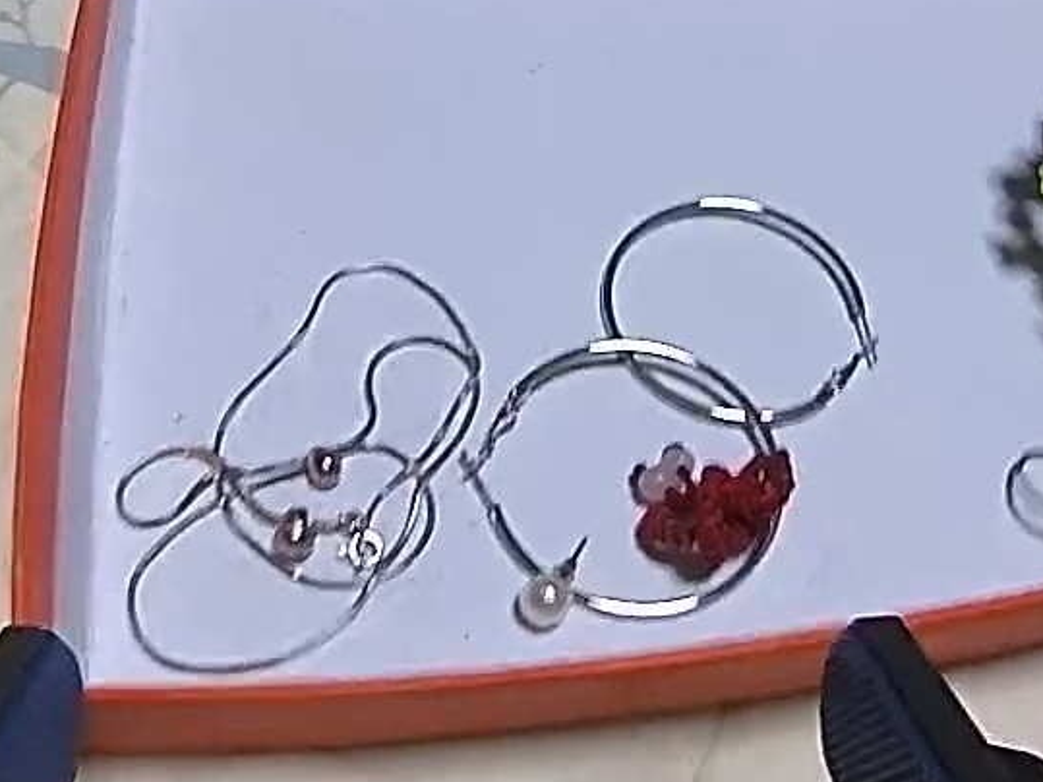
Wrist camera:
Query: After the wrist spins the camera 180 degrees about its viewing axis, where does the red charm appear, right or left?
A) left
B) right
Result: A) left
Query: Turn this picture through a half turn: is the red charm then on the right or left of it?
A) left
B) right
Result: A) left
